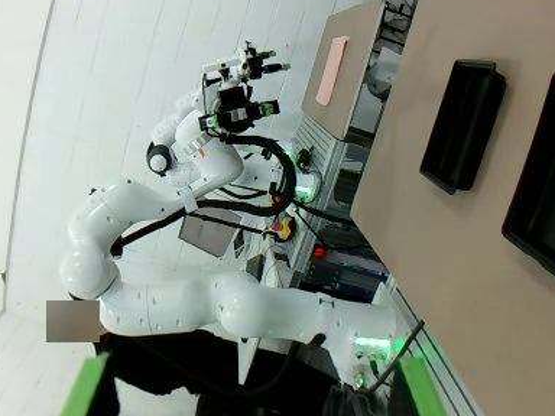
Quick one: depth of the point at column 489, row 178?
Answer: Around 643 millimetres
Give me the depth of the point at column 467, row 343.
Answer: Around 590 millimetres
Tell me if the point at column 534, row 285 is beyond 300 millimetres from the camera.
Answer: Yes
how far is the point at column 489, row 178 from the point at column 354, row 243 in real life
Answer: Around 1931 millimetres
